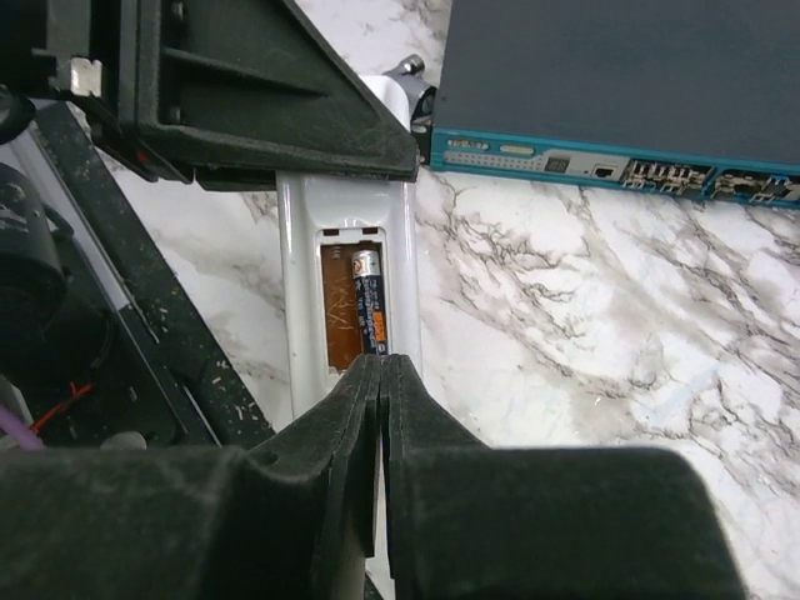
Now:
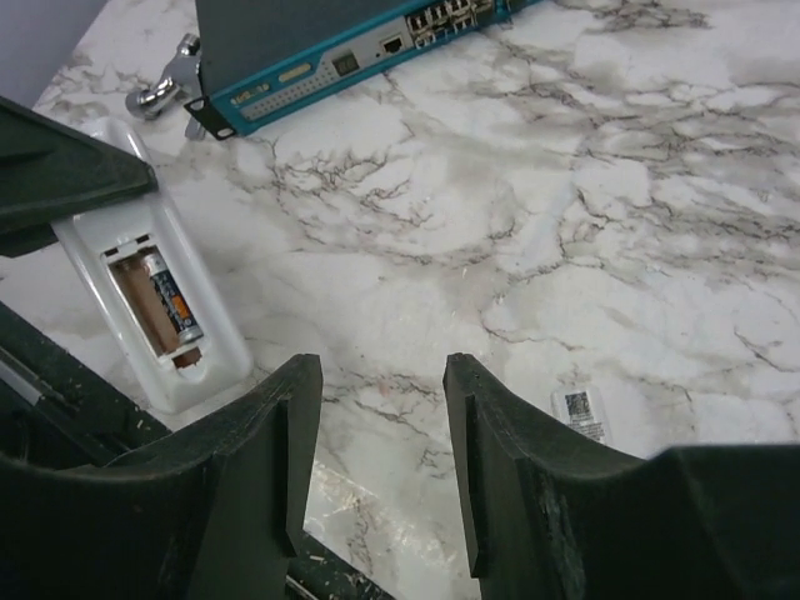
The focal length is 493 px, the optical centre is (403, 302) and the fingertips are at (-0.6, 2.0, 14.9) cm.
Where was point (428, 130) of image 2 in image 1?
[603, 258]
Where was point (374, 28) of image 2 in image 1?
[602, 153]
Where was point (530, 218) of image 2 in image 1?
[670, 382]
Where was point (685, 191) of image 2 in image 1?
out of view
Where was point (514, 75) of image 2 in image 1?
[693, 252]
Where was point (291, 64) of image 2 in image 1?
[520, 142]
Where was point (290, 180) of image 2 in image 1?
[462, 234]
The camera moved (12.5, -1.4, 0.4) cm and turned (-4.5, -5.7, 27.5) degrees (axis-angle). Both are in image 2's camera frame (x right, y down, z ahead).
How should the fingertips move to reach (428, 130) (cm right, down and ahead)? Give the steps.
In image 1: (603, 258)
Lens distortion: small
Without the rotation = (603, 258) rotated by (4.5, 5.7, -27.5) degrees = (609, 112)
Disparity in x = 609 - 428 = 181 px
Pixels from centre = 609 - 403 = 206 px
Depth = (focal length * move right - pixels from centre * move ahead) / disparity = (493 * 12.5 - 206 * 0.4) / 181 = (6162.5 - 82.4) / 181 = 6080.1 / 181 = 33.6 cm
Right of the camera = (x - centre x) * depth / focal length = (428 - 403) * 33.6 / 493 = 1.7 cm
Down from the camera = (y - centre y) * depth / focal length = (130 - 302) * 33.6 / 493 = -11.7 cm
Offset = (right, down, depth) - fingertips = (1.7, -11.7, 33.6) - (-0.6, 2.0, 14.9) = (2.3, -13.7, 18.7) cm
Is that point where the fingertips would close? no
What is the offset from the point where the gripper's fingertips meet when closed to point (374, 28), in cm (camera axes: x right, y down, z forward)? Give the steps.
In image 1: (602, 153)
Lens distortion: small
Without the rotation = (602, 153) rotated by (4.5, 5.7, -27.5) degrees = (558, 10)
Disparity in x = 558 - 374 = 184 px
Pixels from centre = 558 - 403 = 155 px
Depth = (focal length * move right - pixels from centre * move ahead) / disparity = (493 * 12.5 - 155 * 0.4) / 184 = (6162.5 - 62) / 184 = 6100.5 / 184 = 33.2 cm
Right of the camera ≈ -2.0 cm
Down from the camera ≈ -18.7 cm
Offset = (right, down, depth) - fingertips = (-2.0, -18.7, 33.2) - (-0.6, 2.0, 14.9) = (-1.4, -20.7, 18.3) cm
Is that point where the fingertips would close? no
